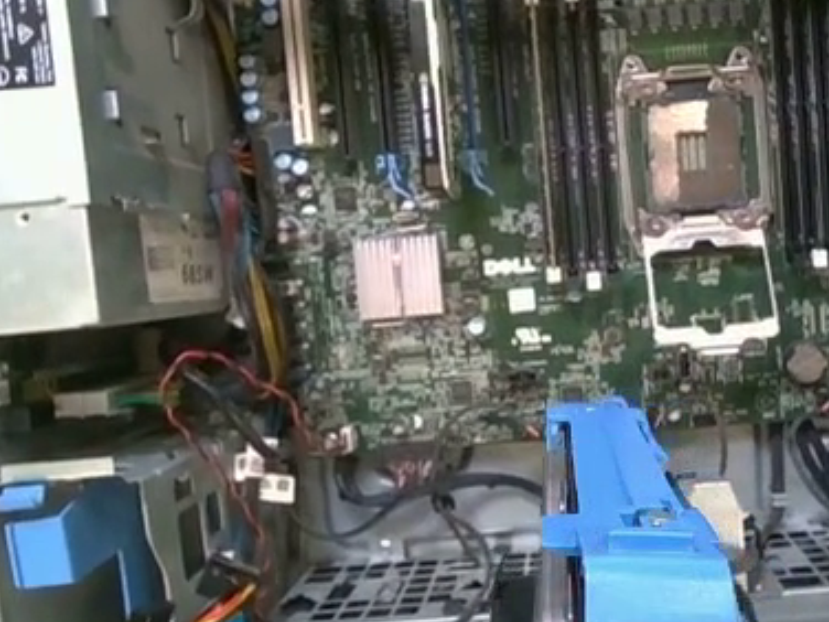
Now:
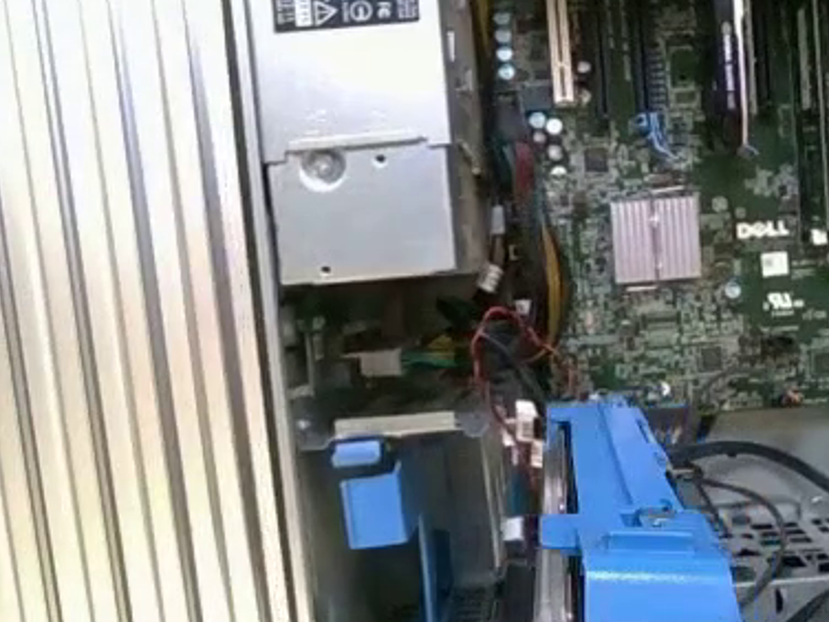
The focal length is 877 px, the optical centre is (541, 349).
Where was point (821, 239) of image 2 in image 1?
[558, 276]
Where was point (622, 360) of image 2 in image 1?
[375, 394]
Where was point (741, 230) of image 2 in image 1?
[488, 267]
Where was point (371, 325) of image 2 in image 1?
[89, 366]
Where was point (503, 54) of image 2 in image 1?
[249, 96]
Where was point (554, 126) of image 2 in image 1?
[300, 167]
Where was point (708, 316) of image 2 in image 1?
[458, 351]
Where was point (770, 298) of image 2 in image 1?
[518, 334]
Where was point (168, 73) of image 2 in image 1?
out of view
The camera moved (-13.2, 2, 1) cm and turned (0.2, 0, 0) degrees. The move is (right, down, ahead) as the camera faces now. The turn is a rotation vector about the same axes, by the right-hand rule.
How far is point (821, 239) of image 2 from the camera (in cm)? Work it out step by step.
In image 1: (558, 276)
Lens distortion: small
With the camera's turn undone = (558, 276) rotated by (-0.2, 0, 0) degrees = (558, 279)
Parallax in x = 558 - 821 = -263 px
Pixels from centre = 558 - 541 = 17 px
Depth = (focal length × move right - pixels from centre × move ahead) / parallax = (877 × (-13.2) - 17 × 1) / (-263) = (-11576.4 - 17) / (-263) = -11593.4 / (-263) = 44.1 cm
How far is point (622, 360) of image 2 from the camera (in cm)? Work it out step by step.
In image 1: (375, 394)
Lens distortion: small
With the camera's turn undone = (375, 394) rotated by (-0.2, 0, 0) degrees = (375, 397)
Parallax in x = 375 - 622 = -247 px
Pixels from centre = 375 - 541 = -166 px
Depth = (focal length × move right - pixels from centre × move ahead) / parallax = (877 × (-13.2) - (-166) × 1) / (-247) = (-11576.4 - (-166)) / (-247) = -11410.4 / (-247) = 46.2 cm
